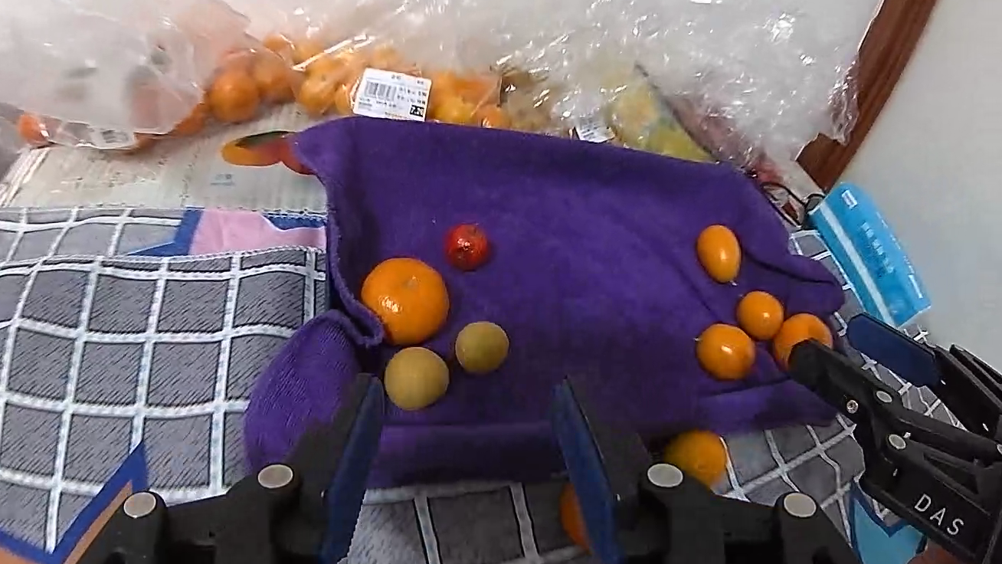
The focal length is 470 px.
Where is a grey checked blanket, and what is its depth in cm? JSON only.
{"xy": [95, 348], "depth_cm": 17.6}
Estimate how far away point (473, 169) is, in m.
0.31
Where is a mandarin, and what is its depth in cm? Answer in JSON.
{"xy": [405, 300], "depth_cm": 20.6}
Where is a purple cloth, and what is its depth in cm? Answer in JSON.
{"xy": [555, 225], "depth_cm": 30.5}
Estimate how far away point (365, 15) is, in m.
0.31
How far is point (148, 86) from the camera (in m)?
0.19
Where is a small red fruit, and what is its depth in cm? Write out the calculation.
Pixel: (468, 246)
Opposite edges: (467, 224), (467, 270)
Apparent size = 270 − 224 = 46 px
True size ≈ 2.5 cm
Depth = focal length × true size / apparent size = 470 × 2.5 / 46 = 25.5 cm
